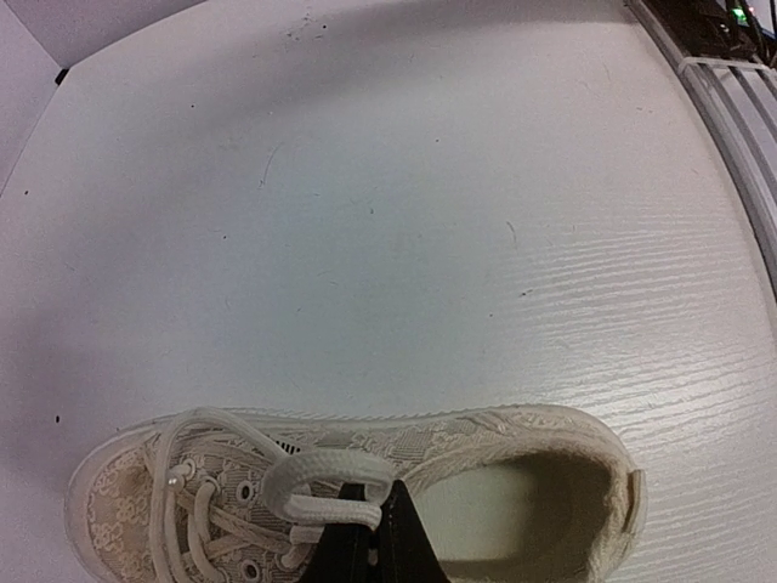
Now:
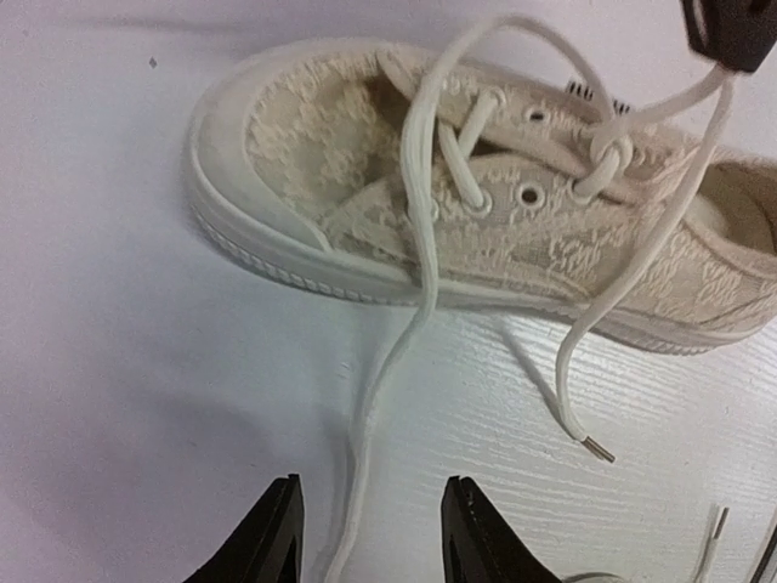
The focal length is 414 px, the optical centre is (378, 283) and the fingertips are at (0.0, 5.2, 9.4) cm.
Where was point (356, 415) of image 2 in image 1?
out of view
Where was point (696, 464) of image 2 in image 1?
out of view
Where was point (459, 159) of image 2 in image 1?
[198, 547]
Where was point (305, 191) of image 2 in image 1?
[136, 570]
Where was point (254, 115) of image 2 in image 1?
[90, 520]
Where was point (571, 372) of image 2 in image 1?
out of view
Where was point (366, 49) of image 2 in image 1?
[134, 444]
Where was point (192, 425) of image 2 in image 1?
out of view
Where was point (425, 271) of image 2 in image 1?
out of view
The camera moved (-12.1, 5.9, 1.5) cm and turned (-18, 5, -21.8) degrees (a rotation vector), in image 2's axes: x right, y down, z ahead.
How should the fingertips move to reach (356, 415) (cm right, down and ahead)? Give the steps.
Match in image 1: out of view, so can't triangulate
Depth ≈ 15.9 cm
Right of the camera = (x - centre x) × depth / focal length = (356 - 378) × 15.9 / 414 = -0.8 cm
Down from the camera = (y - centre y) × depth / focal length = (415 - 283) × 15.9 / 414 = 5.1 cm
From the fingertips = (right, down, depth) - fingertips = (-0.8, 5.1, 15.9) - (0.0, 5.2, 9.4) = (-0.8, -0.1, 6.5) cm
If I closed now, would that point be between the fingertips? no
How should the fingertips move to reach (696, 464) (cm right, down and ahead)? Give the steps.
Match in image 1: out of view, so can't triangulate
Depth ≈ 15.0 cm
Right of the camera ≈ 15.8 cm
Down from the camera ≈ 9.0 cm
From the fingertips = (right, down, depth) - fingertips = (15.8, 9.0, 15.0) - (0.0, 5.2, 9.4) = (15.8, 3.8, 5.6) cm
If I closed now, would that point be between the fingertips? no
